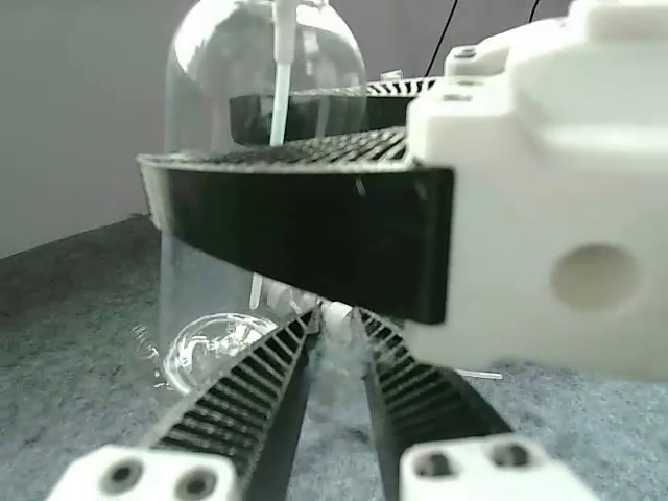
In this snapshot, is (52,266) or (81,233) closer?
(52,266)

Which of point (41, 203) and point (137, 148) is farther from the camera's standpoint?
point (137, 148)

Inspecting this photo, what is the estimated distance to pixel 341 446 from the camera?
25.2 centimetres

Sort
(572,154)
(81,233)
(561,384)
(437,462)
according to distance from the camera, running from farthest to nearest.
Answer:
(81,233), (561,384), (437,462), (572,154)

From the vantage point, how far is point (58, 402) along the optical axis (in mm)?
278

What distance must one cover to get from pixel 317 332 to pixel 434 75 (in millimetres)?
634

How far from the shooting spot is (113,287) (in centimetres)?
38.0

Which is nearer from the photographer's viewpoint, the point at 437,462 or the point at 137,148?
the point at 437,462

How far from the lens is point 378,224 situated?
6.0cm

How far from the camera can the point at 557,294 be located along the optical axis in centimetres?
5.8

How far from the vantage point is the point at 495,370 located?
0.30 meters

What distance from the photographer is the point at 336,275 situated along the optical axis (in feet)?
0.22

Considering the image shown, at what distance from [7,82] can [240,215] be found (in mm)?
416

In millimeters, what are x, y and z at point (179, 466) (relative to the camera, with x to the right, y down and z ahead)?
(-25, 34, 75)

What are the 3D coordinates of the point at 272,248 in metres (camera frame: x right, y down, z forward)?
(-0.009, 0.000, 0.071)

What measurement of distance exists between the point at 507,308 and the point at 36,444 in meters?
0.28

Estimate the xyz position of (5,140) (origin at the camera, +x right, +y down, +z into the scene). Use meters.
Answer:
(-0.274, -0.092, 0.394)

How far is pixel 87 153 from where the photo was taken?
44.0 centimetres

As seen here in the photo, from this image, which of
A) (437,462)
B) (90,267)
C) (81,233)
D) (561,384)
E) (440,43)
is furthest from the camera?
(440,43)

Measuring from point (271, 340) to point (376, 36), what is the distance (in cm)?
55.6

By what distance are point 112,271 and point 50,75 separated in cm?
17.3

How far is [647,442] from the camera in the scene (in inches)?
9.94

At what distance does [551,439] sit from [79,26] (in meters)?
0.46
